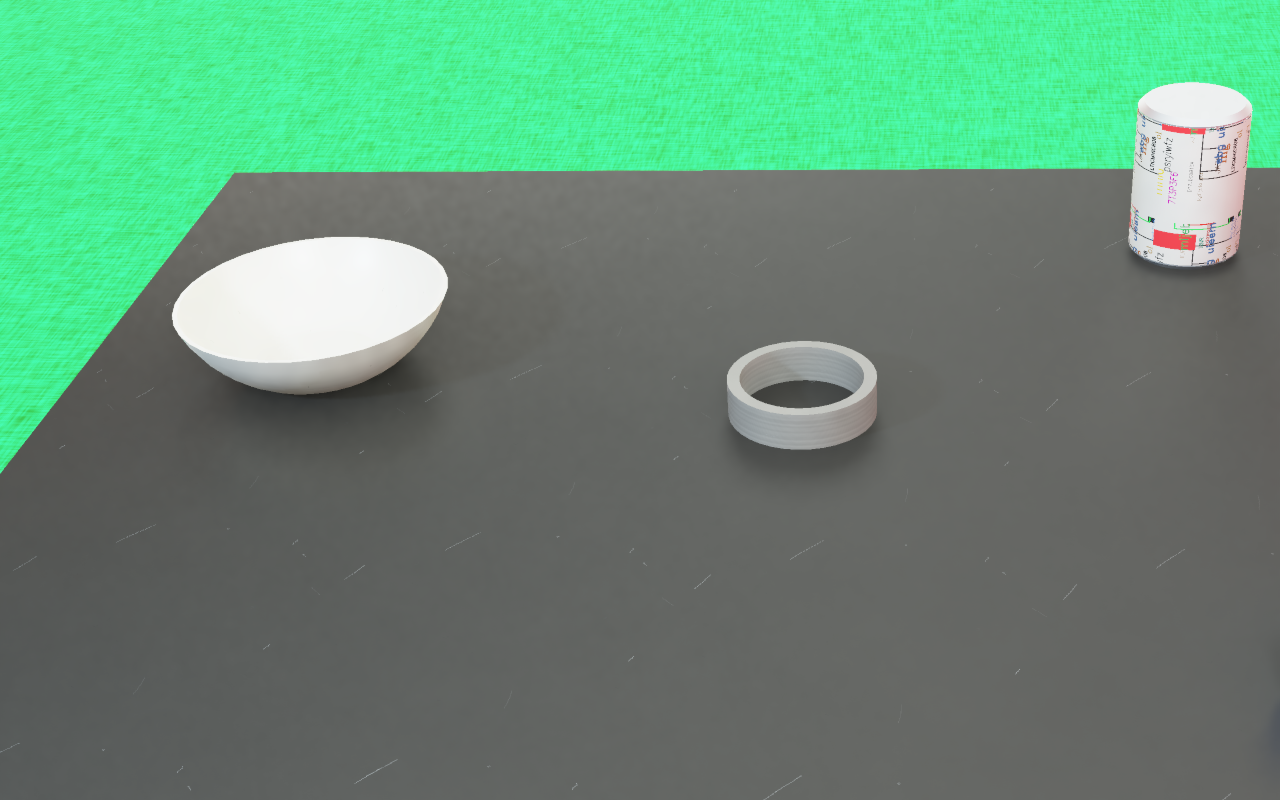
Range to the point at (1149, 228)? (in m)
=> 1.32 m
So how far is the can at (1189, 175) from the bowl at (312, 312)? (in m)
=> 0.60 m
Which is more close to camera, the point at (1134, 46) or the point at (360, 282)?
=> the point at (360, 282)
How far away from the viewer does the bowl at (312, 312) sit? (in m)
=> 1.32 m
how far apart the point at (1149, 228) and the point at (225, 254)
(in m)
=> 0.67 m
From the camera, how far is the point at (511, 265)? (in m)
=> 1.39 m
